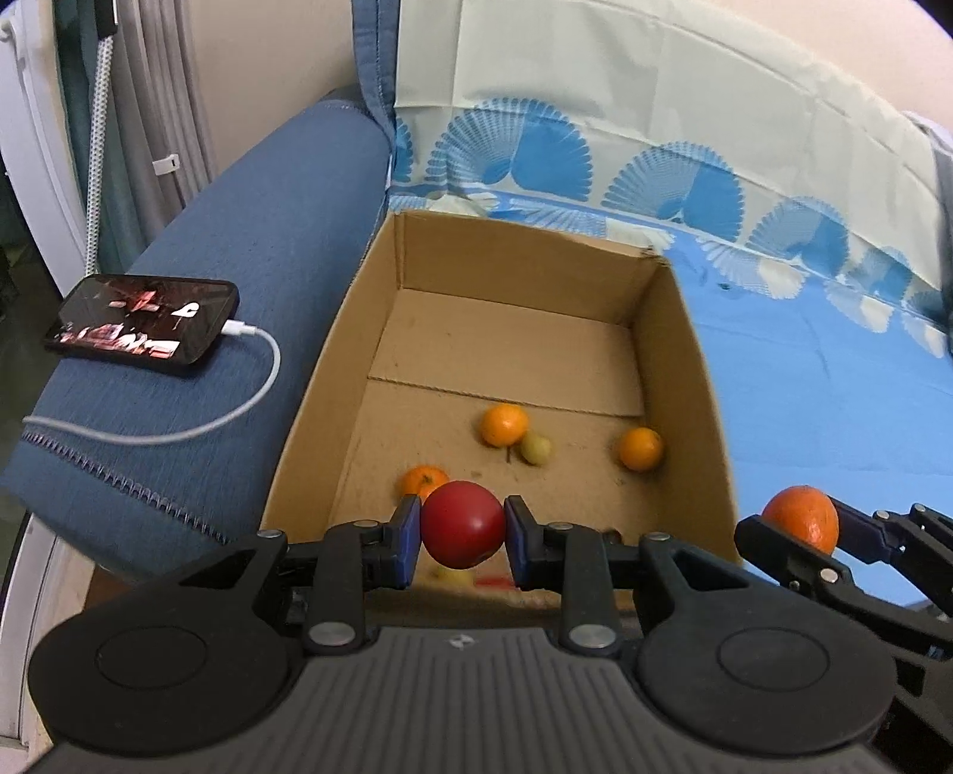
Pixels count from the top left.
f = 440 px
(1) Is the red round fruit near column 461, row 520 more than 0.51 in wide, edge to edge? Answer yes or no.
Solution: yes
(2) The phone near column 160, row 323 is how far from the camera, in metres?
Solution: 0.240 m
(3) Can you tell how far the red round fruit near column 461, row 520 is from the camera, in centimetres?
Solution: 12.8 cm
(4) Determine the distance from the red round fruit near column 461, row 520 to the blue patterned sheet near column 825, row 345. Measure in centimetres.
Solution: 73.9 cm
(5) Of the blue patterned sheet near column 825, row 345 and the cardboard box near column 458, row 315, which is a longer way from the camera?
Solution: the blue patterned sheet
